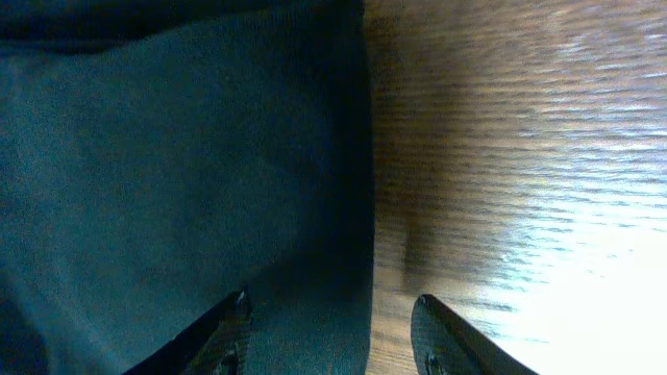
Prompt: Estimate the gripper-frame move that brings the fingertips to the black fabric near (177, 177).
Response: Left 0.052 m, up 0.026 m and forward 0.033 m

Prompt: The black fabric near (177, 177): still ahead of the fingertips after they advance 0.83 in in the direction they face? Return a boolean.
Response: True

